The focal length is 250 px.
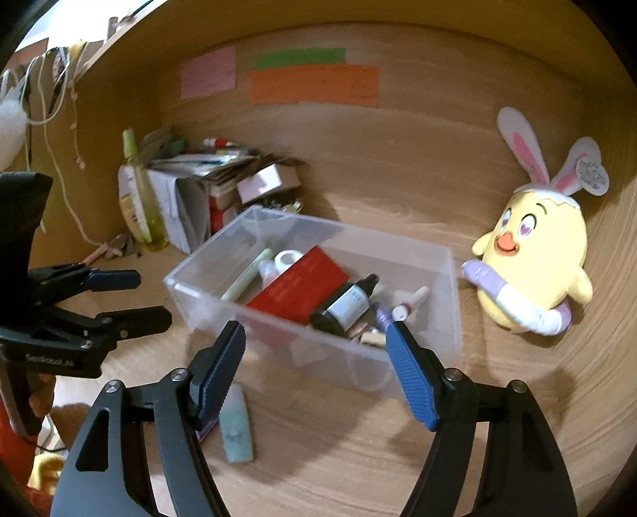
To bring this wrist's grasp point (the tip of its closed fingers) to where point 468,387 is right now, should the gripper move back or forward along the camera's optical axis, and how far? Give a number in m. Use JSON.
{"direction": "back", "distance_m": 0.067}

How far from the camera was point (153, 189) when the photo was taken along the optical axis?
323 mm

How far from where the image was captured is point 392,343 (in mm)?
108

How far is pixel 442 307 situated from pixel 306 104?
332 millimetres

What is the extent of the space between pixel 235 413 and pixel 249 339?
2.76 inches

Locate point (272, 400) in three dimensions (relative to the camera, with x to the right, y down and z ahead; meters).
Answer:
(-0.037, 0.122, 0.193)

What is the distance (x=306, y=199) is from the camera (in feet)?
1.348

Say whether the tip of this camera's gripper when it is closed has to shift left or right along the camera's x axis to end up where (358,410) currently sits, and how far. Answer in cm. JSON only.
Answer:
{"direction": "right", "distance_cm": 3.7}

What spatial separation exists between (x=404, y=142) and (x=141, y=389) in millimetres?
370

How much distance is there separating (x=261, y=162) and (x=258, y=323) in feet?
0.830

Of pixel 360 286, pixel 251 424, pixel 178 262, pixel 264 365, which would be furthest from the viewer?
pixel 178 262

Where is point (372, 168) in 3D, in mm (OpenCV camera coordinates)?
(87, -141, 340)

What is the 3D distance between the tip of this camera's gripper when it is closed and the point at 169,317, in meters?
0.101

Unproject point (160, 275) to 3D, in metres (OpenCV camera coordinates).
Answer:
(-0.237, 0.018, 0.325)

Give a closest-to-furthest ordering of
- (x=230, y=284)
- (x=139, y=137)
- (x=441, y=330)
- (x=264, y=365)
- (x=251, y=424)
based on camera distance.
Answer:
(x=251, y=424), (x=441, y=330), (x=264, y=365), (x=230, y=284), (x=139, y=137)

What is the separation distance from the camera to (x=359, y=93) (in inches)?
11.00

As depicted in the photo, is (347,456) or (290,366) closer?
(347,456)

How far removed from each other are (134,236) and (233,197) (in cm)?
22.4

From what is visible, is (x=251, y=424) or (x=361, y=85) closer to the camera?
(x=251, y=424)

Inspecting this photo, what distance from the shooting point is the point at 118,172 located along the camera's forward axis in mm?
362

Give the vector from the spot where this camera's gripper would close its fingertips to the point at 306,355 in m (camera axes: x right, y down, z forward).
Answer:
(-0.007, 0.037, 0.057)

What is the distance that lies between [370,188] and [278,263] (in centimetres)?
18.2

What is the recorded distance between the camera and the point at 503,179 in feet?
0.847

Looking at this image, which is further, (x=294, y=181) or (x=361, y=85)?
(x=294, y=181)

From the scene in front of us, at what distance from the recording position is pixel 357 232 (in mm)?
282

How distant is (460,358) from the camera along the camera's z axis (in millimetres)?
144

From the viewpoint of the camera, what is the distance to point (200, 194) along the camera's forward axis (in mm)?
331
